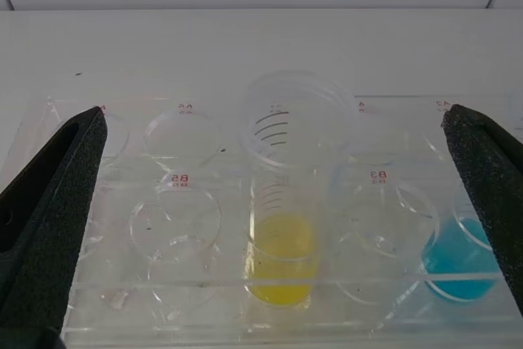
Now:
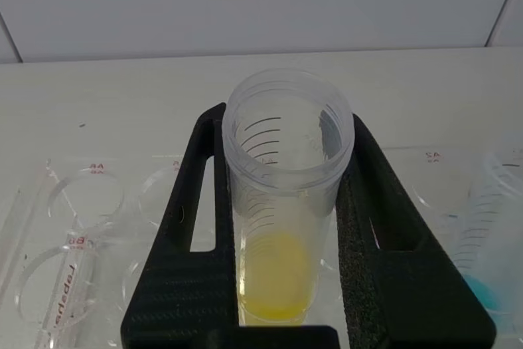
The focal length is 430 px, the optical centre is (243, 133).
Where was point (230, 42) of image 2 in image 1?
out of view
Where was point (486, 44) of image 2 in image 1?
[488, 5]
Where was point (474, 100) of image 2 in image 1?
[473, 58]
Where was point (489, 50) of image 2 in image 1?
[490, 12]
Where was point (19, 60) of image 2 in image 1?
[11, 7]
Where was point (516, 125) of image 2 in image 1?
[514, 84]
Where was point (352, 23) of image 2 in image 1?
out of view
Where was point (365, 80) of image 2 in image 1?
[365, 36]
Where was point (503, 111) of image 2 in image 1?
[501, 70]
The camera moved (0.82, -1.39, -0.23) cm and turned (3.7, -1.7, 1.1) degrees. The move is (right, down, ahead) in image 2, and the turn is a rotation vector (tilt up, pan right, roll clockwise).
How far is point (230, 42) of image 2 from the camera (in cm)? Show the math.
Match in image 1: out of view, so can't triangulate
Estimated depth ≈ 36.2 cm
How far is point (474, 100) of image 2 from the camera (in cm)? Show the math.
Match in image 1: (473, 58)
Lens distortion: small
Corrected for the turn = (473, 58) rotated by (-3.7, 1.7, -1.1) degrees = (486, 81)
Disparity in y = 81 − 100 = -19 px
Pixels from centre = 81 − 133 = -52 px
Depth = (focal length × move down − pixels from centre × move ahead) / disparity = (430 × (-1.39) − (-52) × (-0.23)) / (-19) = (-597.7 − 11.96) / (-19) = -609.66 / (-19) = 32.1 cm
